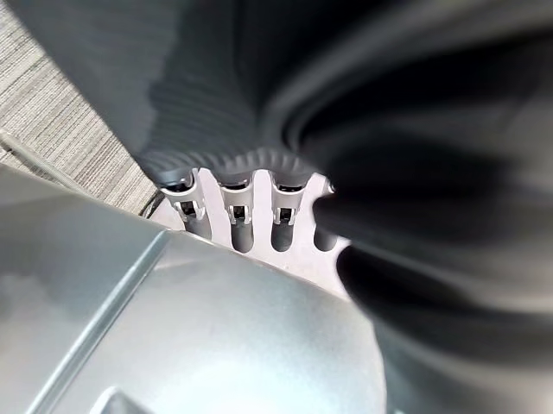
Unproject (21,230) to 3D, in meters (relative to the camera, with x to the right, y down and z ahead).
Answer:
(-0.145, 0.004, 0.150)

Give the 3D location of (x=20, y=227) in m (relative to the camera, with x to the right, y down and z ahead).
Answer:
(-0.146, 0.002, 0.151)

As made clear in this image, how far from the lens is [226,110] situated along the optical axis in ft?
0.239

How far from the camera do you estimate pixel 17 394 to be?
11.6 centimetres

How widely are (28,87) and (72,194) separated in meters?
0.503

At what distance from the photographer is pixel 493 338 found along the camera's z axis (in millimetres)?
62

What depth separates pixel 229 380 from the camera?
0.120 meters

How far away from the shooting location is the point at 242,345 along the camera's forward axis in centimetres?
12.4

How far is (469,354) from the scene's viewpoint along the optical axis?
63mm

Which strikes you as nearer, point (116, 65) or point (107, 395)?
point (116, 65)

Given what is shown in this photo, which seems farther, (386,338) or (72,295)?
(72,295)

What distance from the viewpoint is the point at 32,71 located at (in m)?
0.476

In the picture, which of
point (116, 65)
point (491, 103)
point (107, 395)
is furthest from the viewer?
point (107, 395)

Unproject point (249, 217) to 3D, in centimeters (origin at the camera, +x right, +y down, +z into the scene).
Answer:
(-2.2, -0.3, 18.0)

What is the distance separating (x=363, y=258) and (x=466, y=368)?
0.115 feet

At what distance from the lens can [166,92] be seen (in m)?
0.070

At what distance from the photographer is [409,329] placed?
0.229 ft

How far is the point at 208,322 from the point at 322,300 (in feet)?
0.183

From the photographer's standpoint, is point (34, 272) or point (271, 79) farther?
point (34, 272)

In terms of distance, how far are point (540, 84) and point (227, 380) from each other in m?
0.136

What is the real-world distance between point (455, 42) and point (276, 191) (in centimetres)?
11.4

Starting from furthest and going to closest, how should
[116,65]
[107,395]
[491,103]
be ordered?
1. [107,395]
2. [116,65]
3. [491,103]

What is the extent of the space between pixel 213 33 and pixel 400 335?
83 mm
